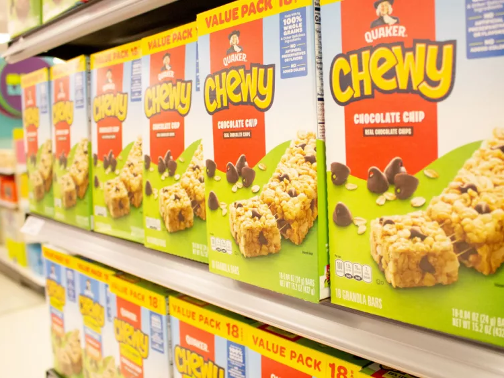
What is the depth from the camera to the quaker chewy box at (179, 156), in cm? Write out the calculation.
Edge pixels: (171, 28), (180, 256)
Physical size across the line of sight ≈ 21.0 cm
Apparent size = √((180 - 171)² + (256 - 28)²) = 228 px
Focal length ≈ 750 px
Distance from the camera = focal length · physical size / apparent size = 750 · 21.0 / 228 = 69.1 cm
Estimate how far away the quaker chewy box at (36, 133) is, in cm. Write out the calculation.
Edge pixels: (34, 71), (42, 215)
Physical size across the line of sight ≈ 17.6 cm
Apparent size = √((42 - 34)² + (215 - 71)²) = 144 px
Distance from the camera = focal length · physical size / apparent size = 750 · 17.6 / 144 = 91.7 cm
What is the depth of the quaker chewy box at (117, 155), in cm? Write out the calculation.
Edge pixels: (117, 46), (120, 237)
Physical size across the line of sight ≈ 19.6 cm
Apparent size = √((120 - 117)² + (237 - 46)²) = 191 px
Distance from the camera = focal length · physical size / apparent size = 750 · 19.6 / 191 = 77.0 cm
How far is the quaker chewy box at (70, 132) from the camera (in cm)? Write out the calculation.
Edge pixels: (69, 60), (72, 225)
Physical size across the line of sight ≈ 18.4 cm
Apparent size = √((72 - 69)² + (225 - 60)²) = 165 px
Distance from the camera = focal length · physical size / apparent size = 750 · 18.4 / 165 = 83.6 cm
